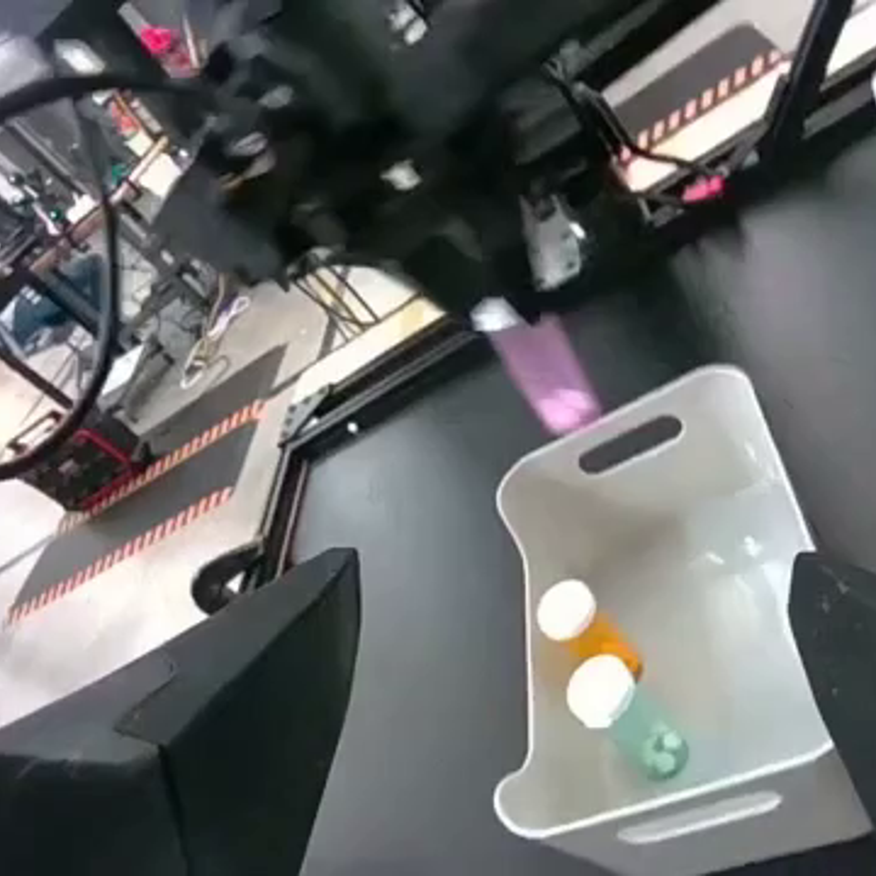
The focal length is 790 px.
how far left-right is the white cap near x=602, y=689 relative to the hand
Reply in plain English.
27 mm to the right.
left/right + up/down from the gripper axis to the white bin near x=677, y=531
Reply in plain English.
The gripper should go 80 mm to the right and 133 mm down.
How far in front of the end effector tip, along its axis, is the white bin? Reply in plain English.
288 mm forward.
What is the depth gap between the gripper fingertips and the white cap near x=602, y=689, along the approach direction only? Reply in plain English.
About 166 mm.
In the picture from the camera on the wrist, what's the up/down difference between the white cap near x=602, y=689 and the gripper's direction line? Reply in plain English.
Around 144 mm down, I think.
